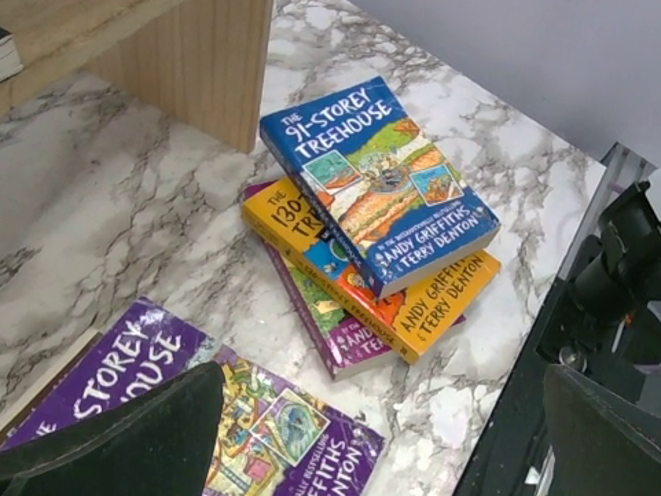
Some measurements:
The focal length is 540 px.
Operator: Compare the orange-yellow book at pixel (412,316) and the purple book at pixel (294,460): which one is farther from the gripper's fingertips?
Robot: the orange-yellow book
Operator: Which is it in the photo: is the purple book at pixel (294,460) to the left or to the right of the blue book at pixel (404,213)?
Robot: left
Operator: Picture-wise, does getting the blue book at pixel (404,213) to the purple book at pixel (294,460) require moving it down or up?
Robot: down
